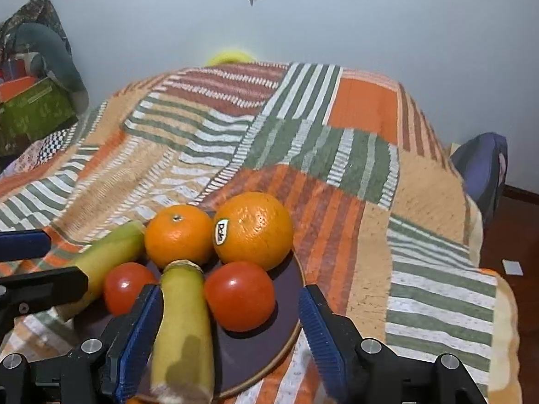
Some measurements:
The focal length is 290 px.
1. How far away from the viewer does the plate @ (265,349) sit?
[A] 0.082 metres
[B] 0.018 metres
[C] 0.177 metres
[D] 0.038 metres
[C] 0.177 metres
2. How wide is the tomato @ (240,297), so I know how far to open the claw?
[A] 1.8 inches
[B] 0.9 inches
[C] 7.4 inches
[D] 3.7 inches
[A] 1.8 inches
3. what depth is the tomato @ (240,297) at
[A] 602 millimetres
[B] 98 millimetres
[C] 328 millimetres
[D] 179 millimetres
[D] 179 millimetres
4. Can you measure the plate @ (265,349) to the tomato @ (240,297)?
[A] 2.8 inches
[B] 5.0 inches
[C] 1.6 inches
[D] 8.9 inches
[C] 1.6 inches
